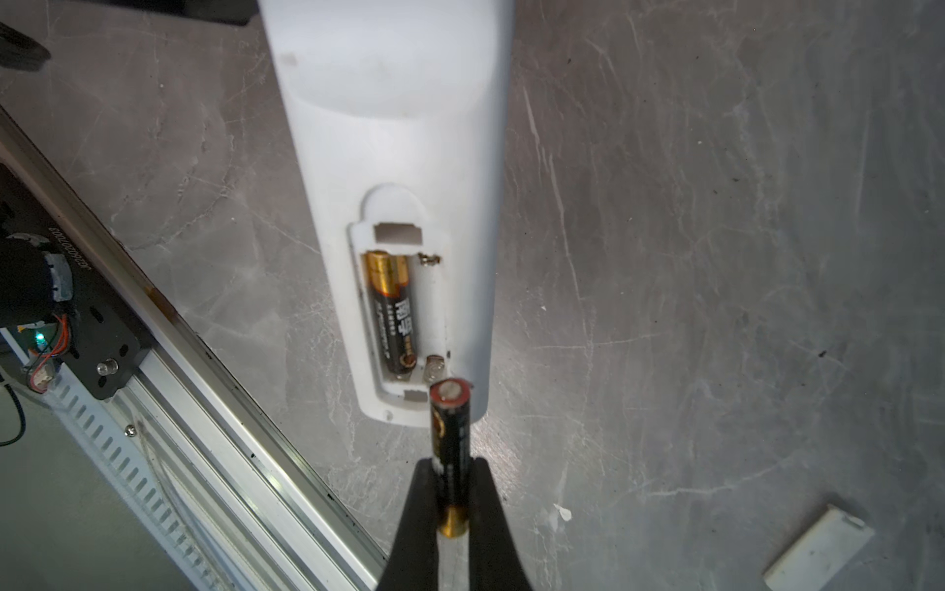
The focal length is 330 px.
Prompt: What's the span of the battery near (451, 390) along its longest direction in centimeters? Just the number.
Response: 4.0

